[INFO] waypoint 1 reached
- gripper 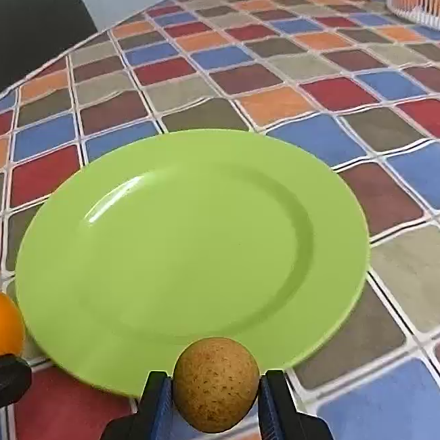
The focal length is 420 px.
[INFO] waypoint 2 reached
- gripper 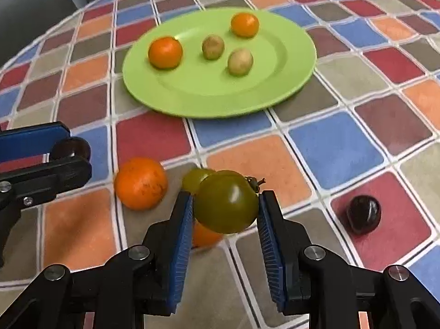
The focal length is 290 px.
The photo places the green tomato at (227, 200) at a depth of 4.3 inches.
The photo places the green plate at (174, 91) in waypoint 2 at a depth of 11.1 inches.
